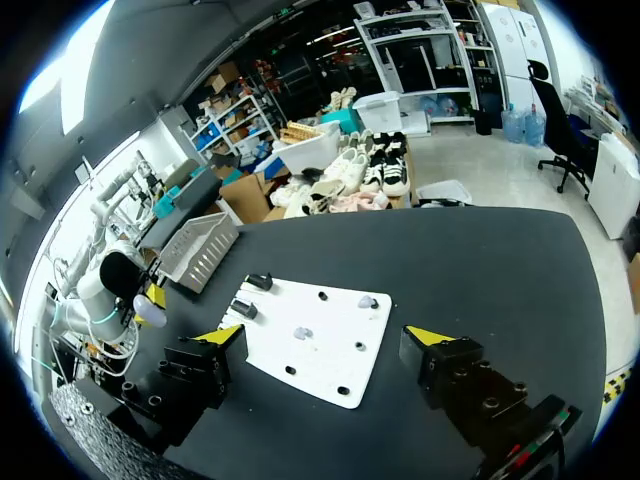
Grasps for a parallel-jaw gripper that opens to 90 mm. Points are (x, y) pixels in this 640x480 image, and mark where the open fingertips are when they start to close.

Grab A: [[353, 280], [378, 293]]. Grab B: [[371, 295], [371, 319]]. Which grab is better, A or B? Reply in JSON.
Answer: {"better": "B", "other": "misses"}

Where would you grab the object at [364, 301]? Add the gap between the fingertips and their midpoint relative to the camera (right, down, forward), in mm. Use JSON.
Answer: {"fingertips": [[352, 312], [386, 304]], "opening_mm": 46, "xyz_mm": [59, 75, 265]}

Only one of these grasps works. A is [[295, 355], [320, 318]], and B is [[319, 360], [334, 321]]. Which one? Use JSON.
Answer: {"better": "A", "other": "misses"}

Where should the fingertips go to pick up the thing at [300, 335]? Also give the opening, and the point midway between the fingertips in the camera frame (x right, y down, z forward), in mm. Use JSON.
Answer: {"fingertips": [[300, 349], [316, 326]], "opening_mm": 40, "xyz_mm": [-22, 119, 272]}

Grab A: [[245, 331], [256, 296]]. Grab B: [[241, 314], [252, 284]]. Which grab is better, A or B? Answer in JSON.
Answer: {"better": "A", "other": "blocked"}

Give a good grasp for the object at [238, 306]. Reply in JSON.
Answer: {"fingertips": [[240, 328], [257, 297]]}

